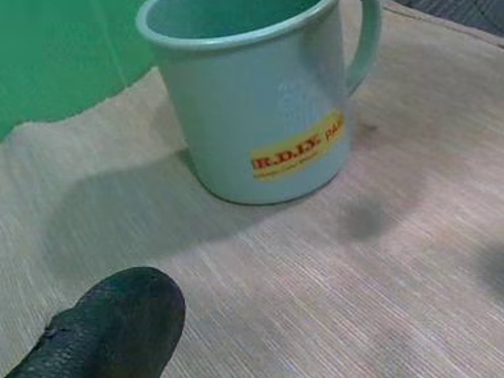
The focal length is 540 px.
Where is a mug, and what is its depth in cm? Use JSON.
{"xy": [256, 78], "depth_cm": 19.6}
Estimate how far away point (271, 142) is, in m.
0.22
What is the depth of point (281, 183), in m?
0.23
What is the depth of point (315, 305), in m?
0.20
